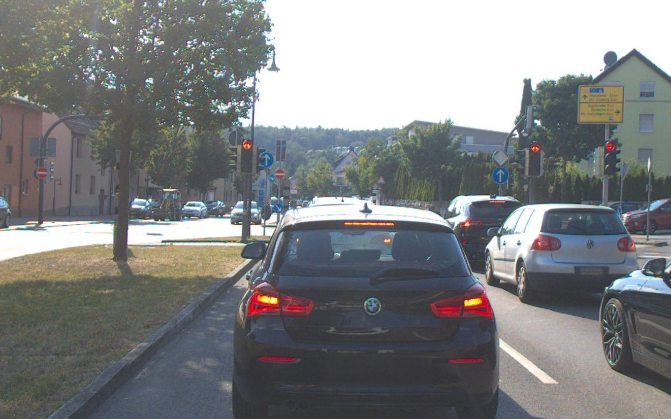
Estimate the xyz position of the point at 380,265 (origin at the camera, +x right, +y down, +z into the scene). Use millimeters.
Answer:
(291, 350, 5363)

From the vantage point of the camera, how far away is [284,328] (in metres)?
4.88

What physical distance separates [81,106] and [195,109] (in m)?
2.17

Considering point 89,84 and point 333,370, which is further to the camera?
point 89,84

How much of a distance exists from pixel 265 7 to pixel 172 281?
6250 mm

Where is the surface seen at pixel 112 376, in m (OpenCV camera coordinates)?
(-1.73, 1.23, 6.37)

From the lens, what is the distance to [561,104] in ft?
175

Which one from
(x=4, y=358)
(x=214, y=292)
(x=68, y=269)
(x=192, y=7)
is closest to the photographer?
(x=4, y=358)

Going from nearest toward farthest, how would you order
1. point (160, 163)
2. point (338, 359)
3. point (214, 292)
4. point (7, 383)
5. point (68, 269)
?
point (338, 359), point (7, 383), point (214, 292), point (68, 269), point (160, 163)

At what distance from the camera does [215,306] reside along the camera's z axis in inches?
461

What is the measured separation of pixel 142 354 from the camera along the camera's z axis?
7.28 meters

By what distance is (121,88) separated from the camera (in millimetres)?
16577

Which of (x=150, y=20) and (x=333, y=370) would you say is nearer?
(x=333, y=370)

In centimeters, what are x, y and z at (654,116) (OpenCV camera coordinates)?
(2674, -739, 6867)

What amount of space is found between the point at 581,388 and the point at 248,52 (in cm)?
1186

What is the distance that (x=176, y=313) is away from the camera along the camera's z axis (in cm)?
985

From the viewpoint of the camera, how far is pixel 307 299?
193 inches

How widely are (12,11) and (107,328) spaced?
3.34m

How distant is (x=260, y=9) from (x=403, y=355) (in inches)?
502

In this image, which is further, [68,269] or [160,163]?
[160,163]

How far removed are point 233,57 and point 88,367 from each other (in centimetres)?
1103

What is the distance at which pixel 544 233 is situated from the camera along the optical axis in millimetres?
12185

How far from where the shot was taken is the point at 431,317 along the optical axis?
489 cm
